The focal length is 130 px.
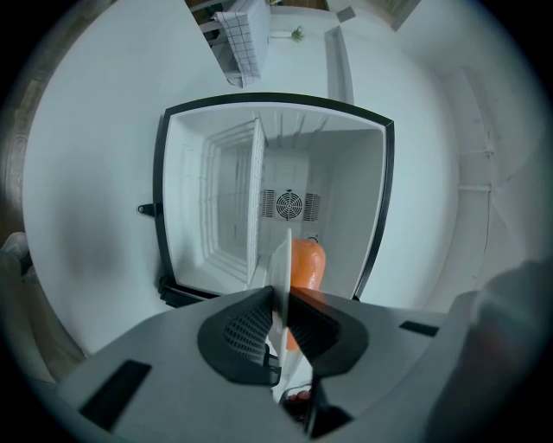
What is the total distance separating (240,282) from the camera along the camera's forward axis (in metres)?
0.285

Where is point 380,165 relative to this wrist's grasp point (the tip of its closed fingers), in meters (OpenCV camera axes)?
(0.179, -0.153, 0.078)

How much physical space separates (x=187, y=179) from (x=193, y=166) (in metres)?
0.038

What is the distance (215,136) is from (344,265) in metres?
0.447

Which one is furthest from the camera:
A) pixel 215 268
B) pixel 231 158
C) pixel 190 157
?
pixel 231 158

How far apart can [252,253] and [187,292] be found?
0.605ft

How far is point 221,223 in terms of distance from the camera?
1.401 ft

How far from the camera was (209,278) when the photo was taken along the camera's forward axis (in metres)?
0.287

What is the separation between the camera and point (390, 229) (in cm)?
56.1

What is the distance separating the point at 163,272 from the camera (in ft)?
0.832

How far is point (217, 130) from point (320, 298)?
35.3 cm

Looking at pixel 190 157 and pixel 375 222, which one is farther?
pixel 190 157

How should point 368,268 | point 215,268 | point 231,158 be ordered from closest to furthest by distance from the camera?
point 368,268 < point 215,268 < point 231,158

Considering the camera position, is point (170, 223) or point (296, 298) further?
point (170, 223)

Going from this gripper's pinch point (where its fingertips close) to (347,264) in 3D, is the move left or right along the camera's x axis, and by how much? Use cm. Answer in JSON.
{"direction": "right", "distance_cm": 15.2}

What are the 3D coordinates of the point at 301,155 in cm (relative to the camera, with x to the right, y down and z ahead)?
(7.5, -20.3, 37.6)

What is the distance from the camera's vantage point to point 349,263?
260 mm

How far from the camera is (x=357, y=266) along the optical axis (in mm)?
234

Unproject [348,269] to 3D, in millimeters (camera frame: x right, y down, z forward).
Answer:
(159, 108, 259)

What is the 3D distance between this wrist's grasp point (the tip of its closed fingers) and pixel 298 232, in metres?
0.324

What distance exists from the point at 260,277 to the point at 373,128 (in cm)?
40.8

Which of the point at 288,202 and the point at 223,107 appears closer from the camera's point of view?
the point at 223,107

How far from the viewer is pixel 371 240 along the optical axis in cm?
21.0

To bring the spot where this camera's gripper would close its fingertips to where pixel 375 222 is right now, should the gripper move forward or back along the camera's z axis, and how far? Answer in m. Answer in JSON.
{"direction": "forward", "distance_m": 0.094}

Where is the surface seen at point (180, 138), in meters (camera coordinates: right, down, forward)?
(-0.207, -0.176, 0.214)

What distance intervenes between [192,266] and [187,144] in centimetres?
30.8

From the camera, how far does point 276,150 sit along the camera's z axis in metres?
0.371
